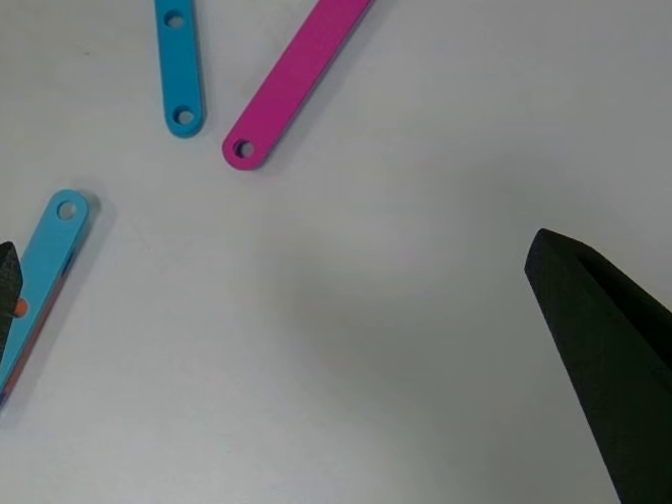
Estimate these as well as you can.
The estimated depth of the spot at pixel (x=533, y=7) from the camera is 32.6 centimeters.
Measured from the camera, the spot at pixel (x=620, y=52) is 32.2 centimeters away.
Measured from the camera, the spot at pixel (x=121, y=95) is 31.6 centimeters away.
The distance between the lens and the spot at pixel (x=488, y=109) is 31.5 centimeters.
